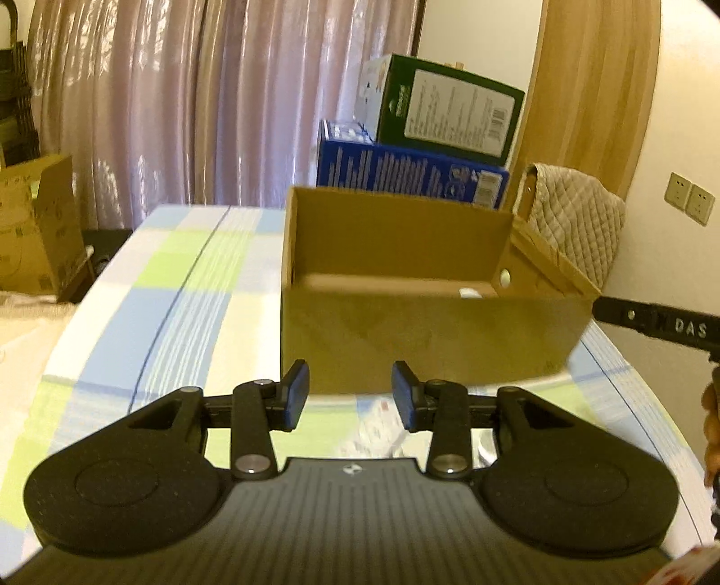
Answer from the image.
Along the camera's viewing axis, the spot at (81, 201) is 1237 millimeters out.
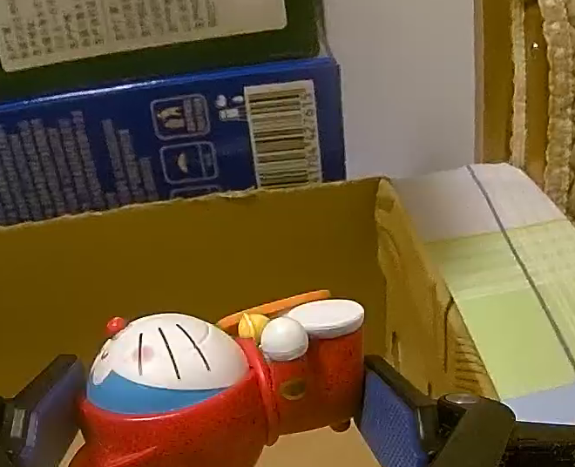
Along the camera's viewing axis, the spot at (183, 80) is 324 millimeters out.
